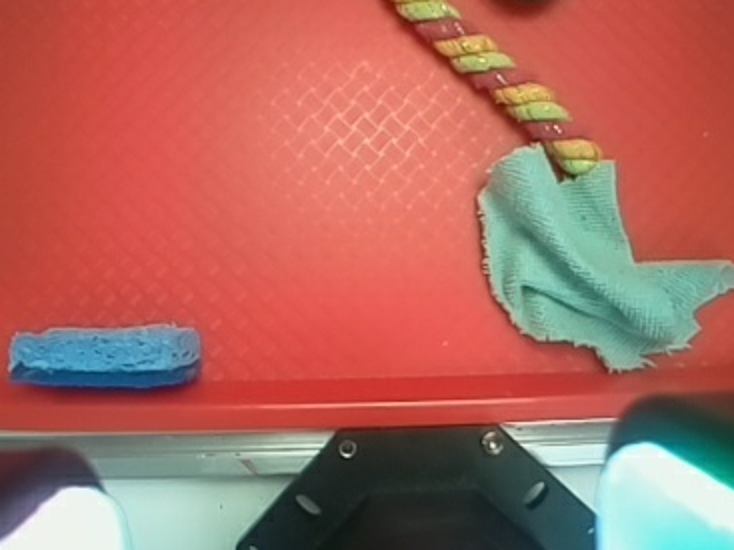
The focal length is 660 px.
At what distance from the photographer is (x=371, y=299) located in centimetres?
28.9

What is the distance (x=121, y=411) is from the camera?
0.270 m

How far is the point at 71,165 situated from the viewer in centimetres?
28.9

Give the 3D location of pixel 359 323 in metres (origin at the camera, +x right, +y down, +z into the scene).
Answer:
(-0.004, 0.021, 0.289)

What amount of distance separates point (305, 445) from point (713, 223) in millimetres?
208

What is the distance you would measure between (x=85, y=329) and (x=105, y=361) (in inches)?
1.33

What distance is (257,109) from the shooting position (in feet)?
0.956

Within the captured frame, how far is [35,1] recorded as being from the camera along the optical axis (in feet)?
0.959

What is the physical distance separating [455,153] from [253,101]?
0.093m

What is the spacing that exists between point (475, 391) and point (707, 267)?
118 millimetres

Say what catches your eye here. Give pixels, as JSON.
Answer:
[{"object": "twisted rope", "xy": [461, 31]}]

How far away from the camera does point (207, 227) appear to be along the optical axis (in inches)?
11.39

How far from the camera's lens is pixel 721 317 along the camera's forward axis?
29.3 cm

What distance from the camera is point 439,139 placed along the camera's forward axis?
29.2cm

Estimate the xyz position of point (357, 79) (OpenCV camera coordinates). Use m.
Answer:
(-0.005, -0.087, 0.293)
